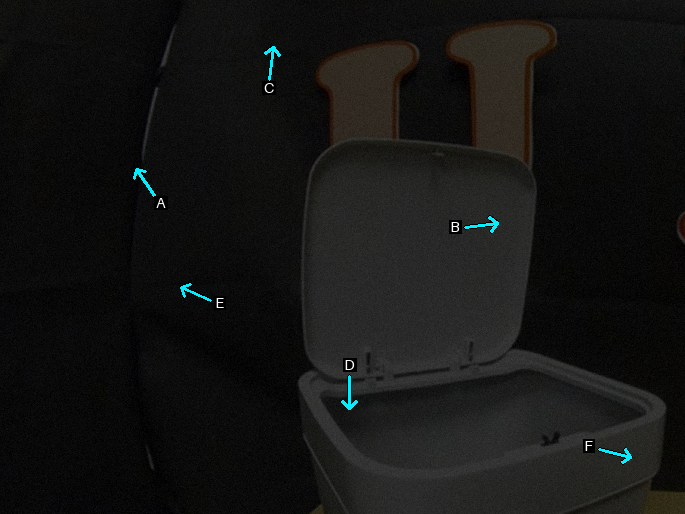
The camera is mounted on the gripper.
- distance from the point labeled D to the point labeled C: 0.64 metres
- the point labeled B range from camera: 0.43 metres
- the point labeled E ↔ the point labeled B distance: 0.53 metres
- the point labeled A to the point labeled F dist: 0.82 metres
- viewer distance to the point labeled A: 0.78 metres
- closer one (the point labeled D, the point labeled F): The point labeled F
